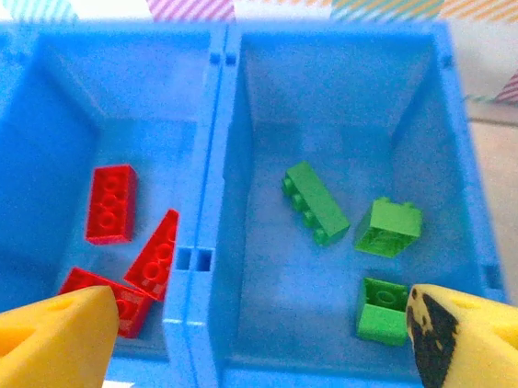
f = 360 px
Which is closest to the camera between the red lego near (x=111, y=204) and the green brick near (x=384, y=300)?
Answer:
green brick
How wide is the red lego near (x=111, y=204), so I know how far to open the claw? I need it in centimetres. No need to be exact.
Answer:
4
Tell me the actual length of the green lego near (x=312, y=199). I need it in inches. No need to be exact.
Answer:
3
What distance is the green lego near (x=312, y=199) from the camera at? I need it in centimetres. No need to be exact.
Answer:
28
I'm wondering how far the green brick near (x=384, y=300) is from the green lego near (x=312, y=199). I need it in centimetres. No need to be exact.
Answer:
9
